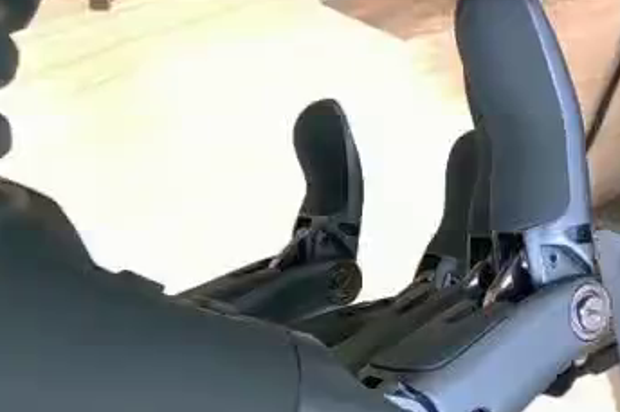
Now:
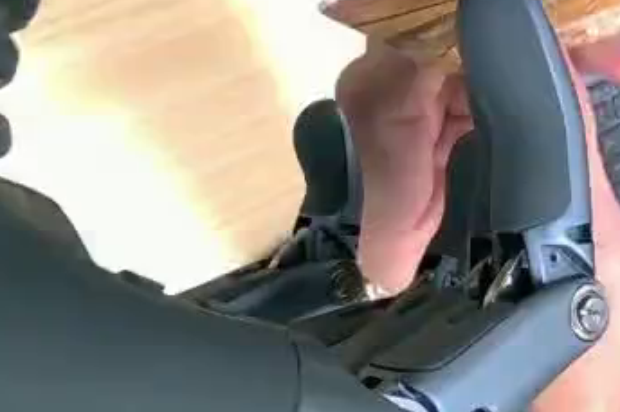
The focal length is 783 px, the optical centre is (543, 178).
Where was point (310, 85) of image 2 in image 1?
hidden
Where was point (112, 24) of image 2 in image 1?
[146, 212]
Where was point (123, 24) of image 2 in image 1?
[157, 212]
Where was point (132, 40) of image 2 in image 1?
[165, 229]
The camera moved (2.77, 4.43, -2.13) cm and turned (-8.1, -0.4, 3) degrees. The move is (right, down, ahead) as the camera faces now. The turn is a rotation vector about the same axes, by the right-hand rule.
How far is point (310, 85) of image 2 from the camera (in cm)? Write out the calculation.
Same point in image 1: hidden, so can't triangulate
Estimated depth ≈ 39.0 cm
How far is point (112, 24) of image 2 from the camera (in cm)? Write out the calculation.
Same point in image 1: (146, 212)
Lens distortion: small
Corrected for the turn = (146, 212) rotated by (8.1, 0.4, -3) degrees = (151, 122)
Parallax in y = 122 − 24 = 98 px
Pixels from centre = 122 − 178 = -56 px
Depth = (focal length × move down − pixels from centre × move ahead) ÷ parallax = (783 × 4.43 − (-56) × (-2.13)) ÷ 98 = (3468.69 − 119.28) ÷ 98 = 3349.41 ÷ 98 = 34.2 cm
